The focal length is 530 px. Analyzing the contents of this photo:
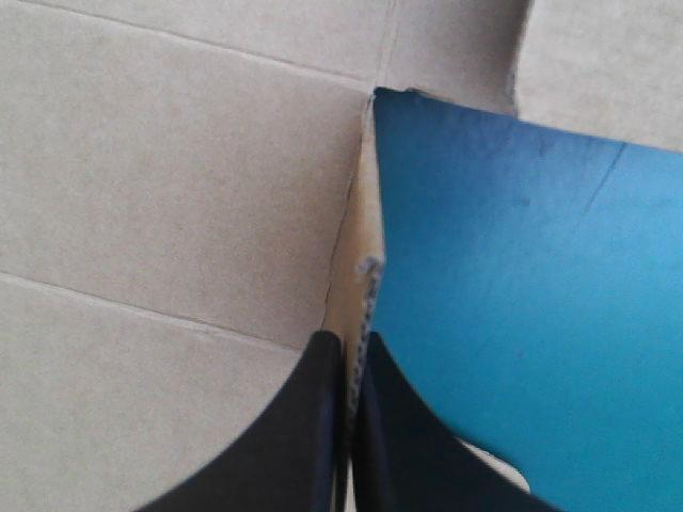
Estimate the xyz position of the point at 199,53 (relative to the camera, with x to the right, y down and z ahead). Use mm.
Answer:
(-46, -58, 174)

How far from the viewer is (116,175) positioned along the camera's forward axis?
7.44 inches

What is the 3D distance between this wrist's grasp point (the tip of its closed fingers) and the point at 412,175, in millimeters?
78

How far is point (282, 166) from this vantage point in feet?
0.597

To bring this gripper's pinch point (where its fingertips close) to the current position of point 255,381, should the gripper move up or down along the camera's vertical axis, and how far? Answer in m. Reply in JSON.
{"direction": "down", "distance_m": 0.027}

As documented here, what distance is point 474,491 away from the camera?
0.209 feet

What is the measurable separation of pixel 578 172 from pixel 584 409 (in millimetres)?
90

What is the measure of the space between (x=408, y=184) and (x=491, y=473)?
0.392 ft

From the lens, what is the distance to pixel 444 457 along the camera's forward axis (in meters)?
0.072

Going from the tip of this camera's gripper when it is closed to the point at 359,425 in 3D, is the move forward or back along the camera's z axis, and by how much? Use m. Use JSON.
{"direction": "back", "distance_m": 0.030}

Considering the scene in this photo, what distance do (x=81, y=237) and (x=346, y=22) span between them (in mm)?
123

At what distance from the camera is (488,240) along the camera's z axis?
18.1cm

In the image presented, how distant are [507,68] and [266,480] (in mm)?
143

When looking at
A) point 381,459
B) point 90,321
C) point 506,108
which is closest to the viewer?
point 381,459

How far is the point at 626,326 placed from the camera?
0.186 m

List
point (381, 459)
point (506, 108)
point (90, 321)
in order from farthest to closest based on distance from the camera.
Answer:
1. point (90, 321)
2. point (506, 108)
3. point (381, 459)

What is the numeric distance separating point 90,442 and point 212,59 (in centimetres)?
16.7

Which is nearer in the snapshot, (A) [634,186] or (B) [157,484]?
(A) [634,186]

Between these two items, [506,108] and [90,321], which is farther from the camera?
[90,321]

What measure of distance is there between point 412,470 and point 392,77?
13.0cm

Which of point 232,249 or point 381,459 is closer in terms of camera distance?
point 381,459

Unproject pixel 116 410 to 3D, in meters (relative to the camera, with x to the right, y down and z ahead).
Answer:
(-0.092, 0.074, 0.218)

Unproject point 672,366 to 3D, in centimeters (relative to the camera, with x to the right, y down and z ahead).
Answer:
(11.8, 4.8, 18.9)

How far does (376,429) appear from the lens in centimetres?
8.0

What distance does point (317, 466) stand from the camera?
69 millimetres

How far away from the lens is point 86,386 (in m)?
0.216

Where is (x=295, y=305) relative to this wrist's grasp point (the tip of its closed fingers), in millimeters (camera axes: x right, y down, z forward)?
(-18, -4, 75)
